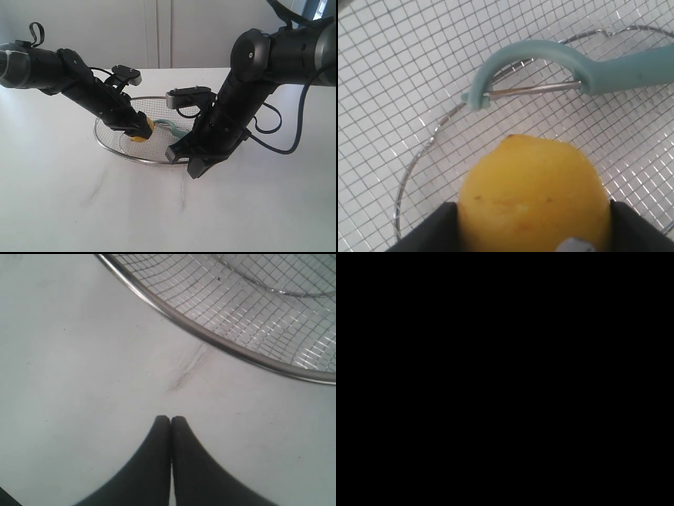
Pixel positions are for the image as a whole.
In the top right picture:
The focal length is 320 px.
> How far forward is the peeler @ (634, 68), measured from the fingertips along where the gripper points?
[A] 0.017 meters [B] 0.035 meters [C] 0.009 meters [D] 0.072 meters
[D]
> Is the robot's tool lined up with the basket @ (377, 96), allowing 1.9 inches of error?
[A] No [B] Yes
[A]
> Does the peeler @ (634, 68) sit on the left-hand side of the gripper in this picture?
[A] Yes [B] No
[B]
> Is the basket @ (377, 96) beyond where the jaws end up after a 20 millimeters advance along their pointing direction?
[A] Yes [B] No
[A]
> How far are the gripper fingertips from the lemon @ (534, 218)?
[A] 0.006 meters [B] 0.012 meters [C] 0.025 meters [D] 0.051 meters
[C]
